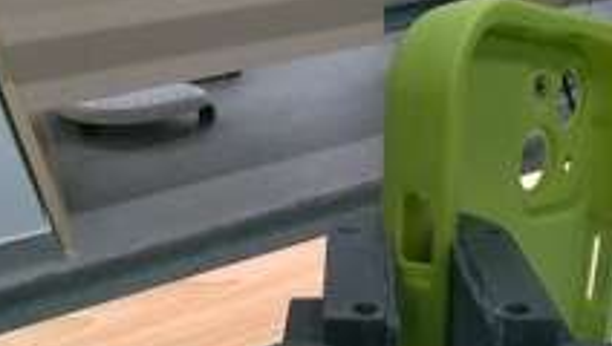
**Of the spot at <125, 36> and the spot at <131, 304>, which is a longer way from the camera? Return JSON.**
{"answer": "spot at <125, 36>"}

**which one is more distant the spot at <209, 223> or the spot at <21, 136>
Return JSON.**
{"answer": "spot at <209, 223>"}

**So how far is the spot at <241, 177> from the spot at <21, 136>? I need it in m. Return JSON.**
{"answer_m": 0.54}

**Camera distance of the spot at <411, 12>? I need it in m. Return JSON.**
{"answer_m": 1.48}

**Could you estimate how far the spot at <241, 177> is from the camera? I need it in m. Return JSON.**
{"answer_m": 1.62}

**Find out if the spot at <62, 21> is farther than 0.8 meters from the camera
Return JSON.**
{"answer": true}

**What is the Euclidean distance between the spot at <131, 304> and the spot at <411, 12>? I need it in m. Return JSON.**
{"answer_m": 1.25}

